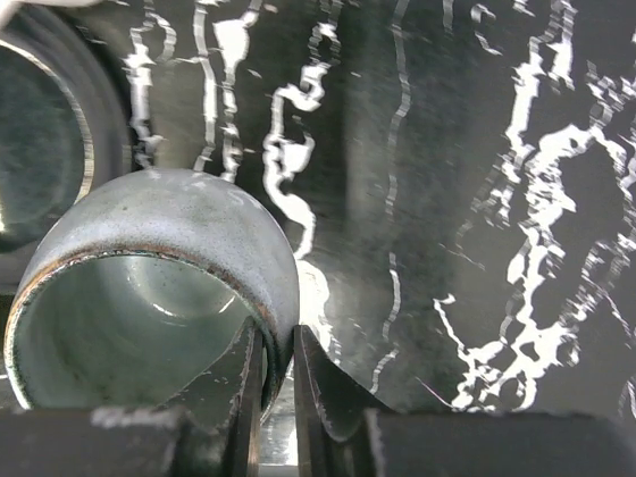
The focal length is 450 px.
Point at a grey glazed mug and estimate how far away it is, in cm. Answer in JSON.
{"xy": [140, 286], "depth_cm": 19.6}
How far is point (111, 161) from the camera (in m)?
0.231
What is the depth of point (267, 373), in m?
0.133
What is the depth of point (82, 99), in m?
0.221
